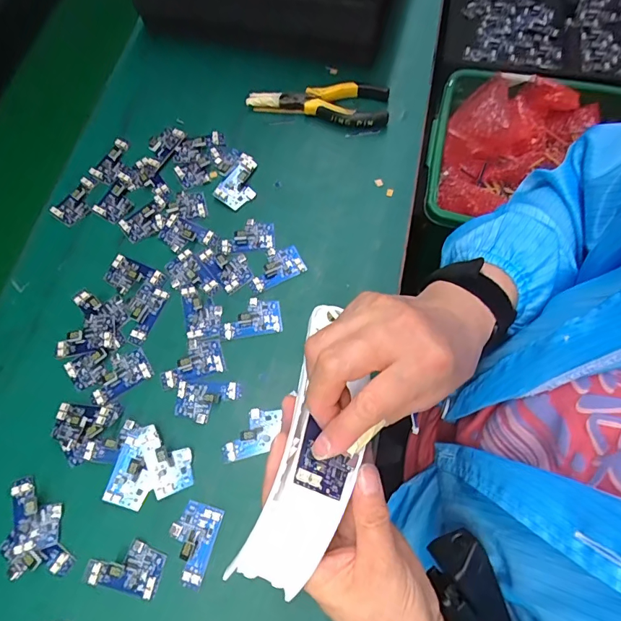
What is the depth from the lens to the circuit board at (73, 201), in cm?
45.7
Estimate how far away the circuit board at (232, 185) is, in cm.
45.9
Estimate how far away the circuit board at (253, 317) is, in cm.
40.1
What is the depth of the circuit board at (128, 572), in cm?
33.2
